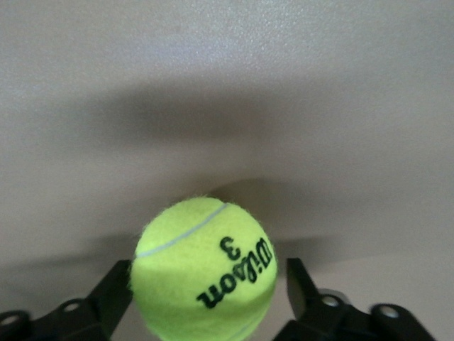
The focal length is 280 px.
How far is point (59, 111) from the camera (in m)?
0.138
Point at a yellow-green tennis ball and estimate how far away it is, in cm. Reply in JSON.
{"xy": [203, 271], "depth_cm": 11.3}
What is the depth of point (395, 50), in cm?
12.7
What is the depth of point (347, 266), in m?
0.167
